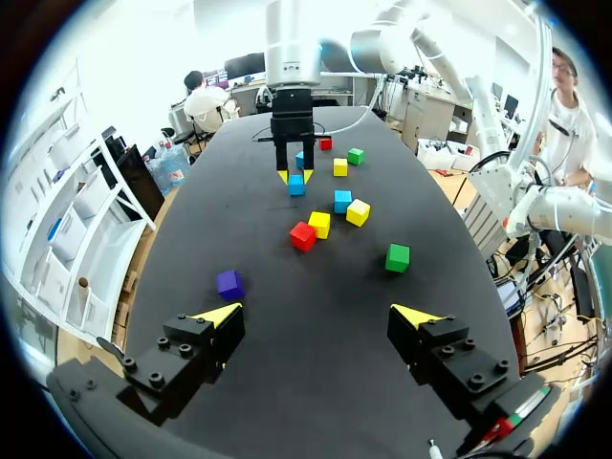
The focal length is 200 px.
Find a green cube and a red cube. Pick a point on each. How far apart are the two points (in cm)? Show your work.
Green cube: pixel (398, 255), depth ≈ 27.3 cm
Red cube: pixel (302, 234), depth ≈ 30.5 cm
Gap across the image ≈ 14.2 cm
Depth gap = 30.5 - 27.3 = 3.2 cm
Total distance = sqrt(gap across the image^2 + depth gap^2) = sqrt(14.2^2 + 3.2^2) = 14.6 cm
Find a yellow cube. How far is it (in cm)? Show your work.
Position in the image: (358, 212)
Opposite edges: (352, 223), (363, 202)
Span in the image = sqrt((363 - 352)^2 + (223 - 202)^2) = 24 px
True span ≈ 4.2 cm
Distance from the camera = focal length * true span / span in the image = 200 * 4.2 / 24 = 35.0 cm
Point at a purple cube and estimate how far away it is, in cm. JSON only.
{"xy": [230, 289], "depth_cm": 25.0}
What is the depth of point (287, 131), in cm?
29.1
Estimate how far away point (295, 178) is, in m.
0.394
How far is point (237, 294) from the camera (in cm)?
26.3
